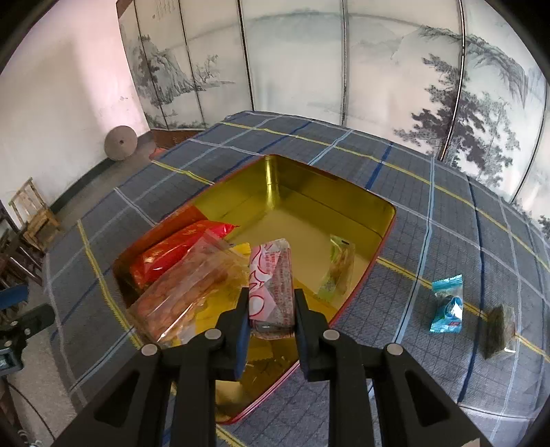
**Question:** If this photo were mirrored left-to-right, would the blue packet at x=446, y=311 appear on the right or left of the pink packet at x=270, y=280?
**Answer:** Left

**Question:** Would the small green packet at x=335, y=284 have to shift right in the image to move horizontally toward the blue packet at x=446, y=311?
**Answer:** Yes

